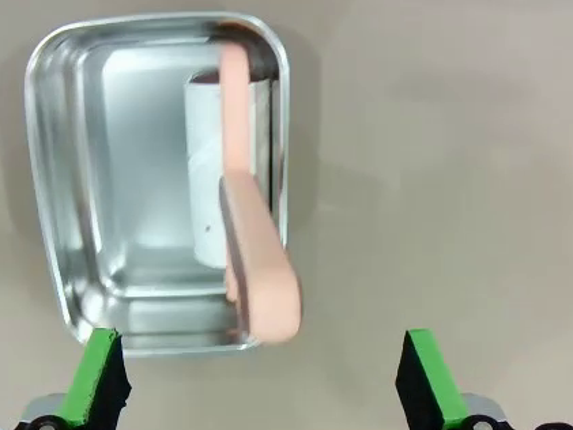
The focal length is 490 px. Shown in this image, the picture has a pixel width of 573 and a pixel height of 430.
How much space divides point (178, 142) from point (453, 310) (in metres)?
0.235

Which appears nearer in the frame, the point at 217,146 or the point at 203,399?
the point at 217,146

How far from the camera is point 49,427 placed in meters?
0.089

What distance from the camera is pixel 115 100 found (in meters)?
0.273

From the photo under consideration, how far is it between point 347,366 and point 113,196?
0.212m

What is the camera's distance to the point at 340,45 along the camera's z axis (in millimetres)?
277

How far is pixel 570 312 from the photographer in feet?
1.235

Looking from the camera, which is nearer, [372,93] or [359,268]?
[372,93]

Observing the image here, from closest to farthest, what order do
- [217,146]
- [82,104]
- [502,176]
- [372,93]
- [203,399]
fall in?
[217,146] < [82,104] < [372,93] < [502,176] < [203,399]

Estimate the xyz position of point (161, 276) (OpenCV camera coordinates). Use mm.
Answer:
(-82, 41, 317)

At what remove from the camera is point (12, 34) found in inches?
9.81

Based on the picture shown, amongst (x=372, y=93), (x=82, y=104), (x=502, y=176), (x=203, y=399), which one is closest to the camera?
(x=82, y=104)

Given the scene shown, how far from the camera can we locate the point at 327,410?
0.379 metres

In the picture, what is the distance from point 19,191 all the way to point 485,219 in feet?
1.034

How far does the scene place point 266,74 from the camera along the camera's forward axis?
0.236m

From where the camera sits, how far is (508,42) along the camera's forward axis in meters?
0.286

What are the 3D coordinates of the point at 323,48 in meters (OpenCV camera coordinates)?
(0.022, -0.097, 0.276)

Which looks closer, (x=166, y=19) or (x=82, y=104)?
(x=166, y=19)

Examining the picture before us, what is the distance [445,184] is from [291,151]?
10.6 centimetres

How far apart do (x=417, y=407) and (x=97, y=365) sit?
8.2 centimetres

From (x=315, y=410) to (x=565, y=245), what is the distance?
240 mm

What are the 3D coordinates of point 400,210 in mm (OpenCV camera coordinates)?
(75, -3, 320)

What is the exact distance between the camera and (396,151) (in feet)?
1.002
